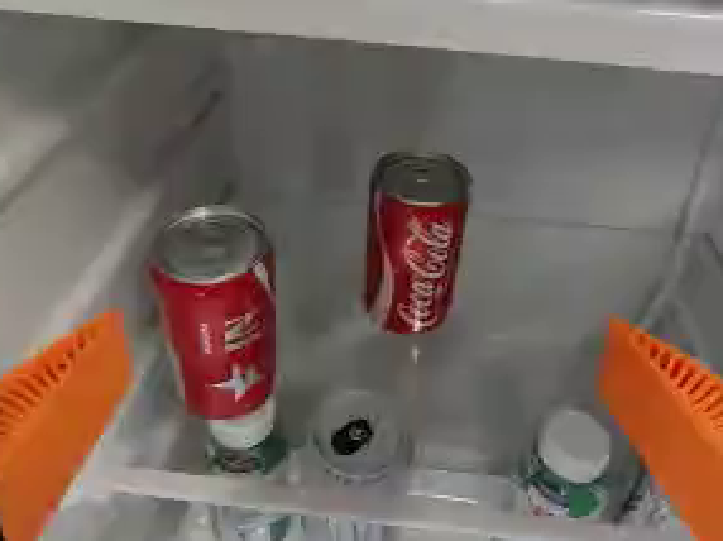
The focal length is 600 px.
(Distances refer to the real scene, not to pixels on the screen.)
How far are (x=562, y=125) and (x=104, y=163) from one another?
319 mm

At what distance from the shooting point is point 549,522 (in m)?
0.31

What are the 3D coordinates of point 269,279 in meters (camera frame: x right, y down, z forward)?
(-0.044, 0.004, 0.294)

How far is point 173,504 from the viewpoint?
1.491 ft

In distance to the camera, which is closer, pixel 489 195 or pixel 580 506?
pixel 580 506

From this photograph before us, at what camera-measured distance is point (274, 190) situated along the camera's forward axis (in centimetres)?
50.8

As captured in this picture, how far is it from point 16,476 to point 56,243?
0.525ft

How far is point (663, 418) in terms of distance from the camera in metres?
0.15

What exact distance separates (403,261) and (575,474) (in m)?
0.16

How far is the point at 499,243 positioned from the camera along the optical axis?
51.8 centimetres

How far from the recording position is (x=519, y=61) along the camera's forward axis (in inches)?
16.28

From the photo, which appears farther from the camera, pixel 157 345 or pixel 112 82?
pixel 157 345

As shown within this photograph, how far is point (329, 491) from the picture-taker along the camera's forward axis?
315 mm

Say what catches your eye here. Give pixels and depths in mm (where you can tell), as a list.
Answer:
- ledge [549, 31]: 145 mm
- silver can [355, 443]: 350 mm
- clear shelf [297, 501]

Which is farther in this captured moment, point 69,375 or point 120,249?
point 120,249

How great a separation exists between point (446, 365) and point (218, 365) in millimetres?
335

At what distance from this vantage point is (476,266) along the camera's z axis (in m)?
0.54

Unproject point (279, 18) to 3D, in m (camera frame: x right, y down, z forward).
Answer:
(-0.021, -0.066, 0.152)
